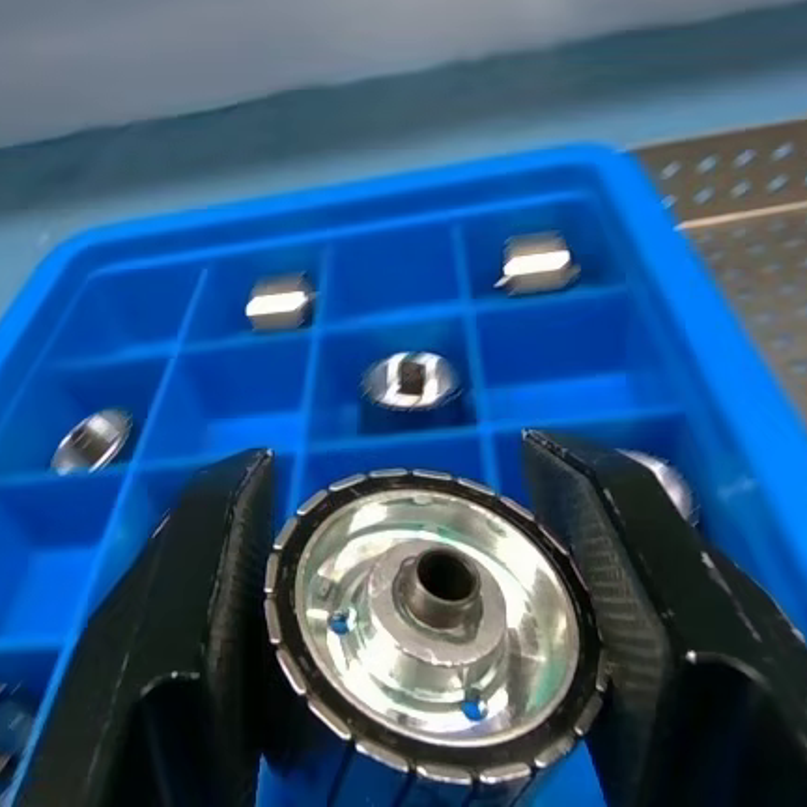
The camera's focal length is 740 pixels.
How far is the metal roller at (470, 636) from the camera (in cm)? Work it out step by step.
Real size: about 3.4 cm
Edges: (270, 640), (597, 634)
Size in the image = sqrt((597 - 270)^2 + (640 - 634)^2) = 327 px
Depth = focal length * real size / size in the image = 740 * 3.4 / 327 = 7.7 cm
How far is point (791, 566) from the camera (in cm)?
13.2
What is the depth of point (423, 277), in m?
0.273
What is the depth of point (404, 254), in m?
0.269
